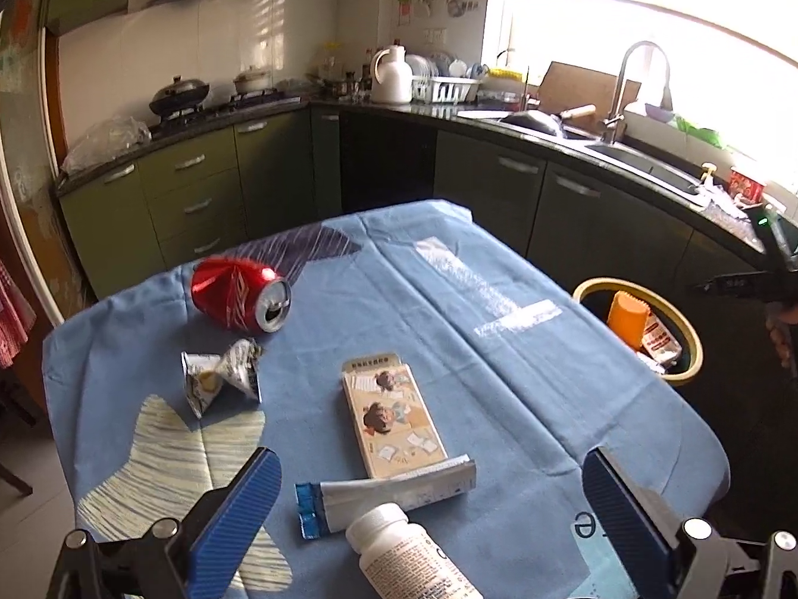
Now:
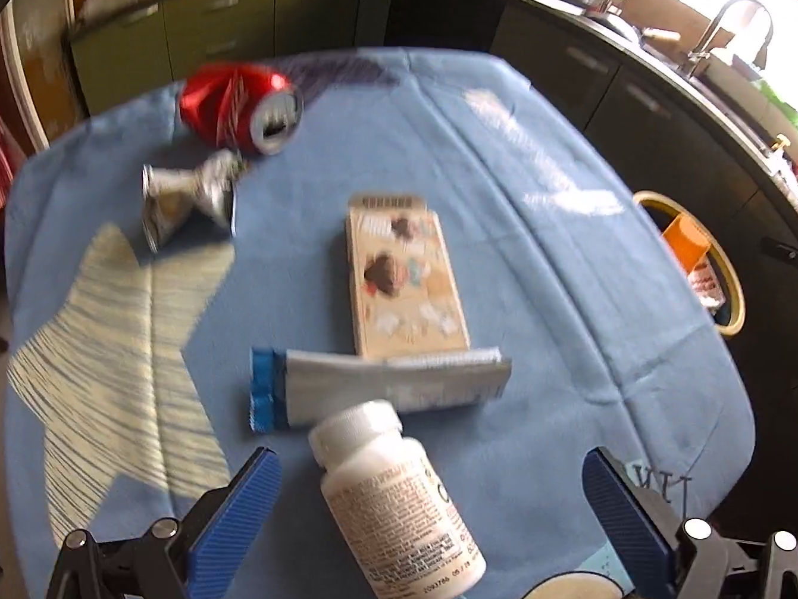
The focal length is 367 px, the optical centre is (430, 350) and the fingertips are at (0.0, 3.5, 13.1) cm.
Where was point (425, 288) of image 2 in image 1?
[408, 423]
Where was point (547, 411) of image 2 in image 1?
[517, 490]
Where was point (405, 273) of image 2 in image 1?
[392, 414]
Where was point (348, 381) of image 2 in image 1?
[366, 495]
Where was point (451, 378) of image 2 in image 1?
[436, 480]
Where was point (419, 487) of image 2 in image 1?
[423, 550]
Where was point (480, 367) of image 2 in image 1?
[454, 468]
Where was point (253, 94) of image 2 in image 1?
[252, 287]
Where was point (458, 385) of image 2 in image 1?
[442, 484]
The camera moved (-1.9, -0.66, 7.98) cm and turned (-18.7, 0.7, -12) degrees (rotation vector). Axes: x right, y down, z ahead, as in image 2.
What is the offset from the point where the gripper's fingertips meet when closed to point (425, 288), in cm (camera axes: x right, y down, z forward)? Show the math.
Match in image 1: (408, 423)
Lens distortion: small
Corrected for the turn = (408, 423) rotated by (18.7, -0.7, 12) degrees = (402, 296)
Disparity in x = 402 - 425 = -23 px
Pixels from centre = 402 - 430 = -28 px
Depth = (focal length * move right - pixels from centre * move ahead) / disparity = (367 * (-1.9) - (-28) * 7.98) / (-23) = (-697.3 - (-223.44)) / (-23) = -473.86 / (-23) = 20.6 cm
Right of the camera = (x - centre x) * depth / focal length = (425 - 430) * 20.6 / 367 = -0.3 cm
Down from the camera = (y - centre y) * depth / focal length = (288 - 350) * 20.6 / 367 = -3.5 cm
Offset = (right, down, depth) - fingertips = (-0.3, -3.5, 20.6) - (0.0, 3.5, 13.1) = (-0.3, -7.0, 7.5) cm
Is that point where the fingertips would close? no
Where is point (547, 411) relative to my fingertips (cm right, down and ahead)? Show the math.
Match in image 1: (517, 490)
Lens distortion: small
Corrected for the turn = (517, 490) rotated by (18.7, -0.7, 12) degrees = (490, 378)
Disparity in x = 490 - 547 = -57 px
Pixels from centre = 490 - 430 = 60 px
Depth = (focal length * move right - pixels from centre * move ahead) / disparity = (367 * (-1.9) - 60 * 7.98) / (-57) = (-697.3 - 478.8) / (-57) = -1176.1 / (-57) = 20.6 cm
Right of the camera: about 6.9 cm
Down from the camera: about 3.6 cm
Offset = (right, down, depth) - fingertips = (6.9, 3.6, 20.6) - (0.0, 3.5, 13.1) = (6.9, 0.1, 7.5) cm
Is that point where the fingertips would close? no
